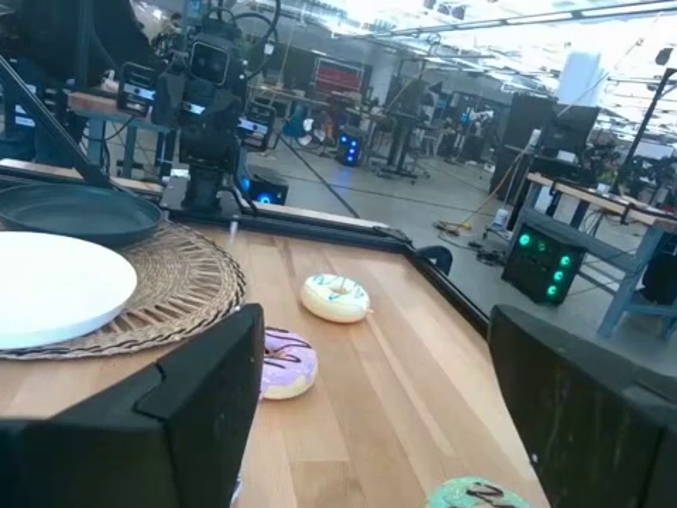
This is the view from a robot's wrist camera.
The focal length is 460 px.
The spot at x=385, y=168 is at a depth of 5560mm.
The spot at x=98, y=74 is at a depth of 2014mm.
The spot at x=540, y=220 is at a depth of 3798mm.
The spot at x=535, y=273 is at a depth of 3741mm.
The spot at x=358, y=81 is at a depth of 5252mm.
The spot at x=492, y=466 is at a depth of 372mm.
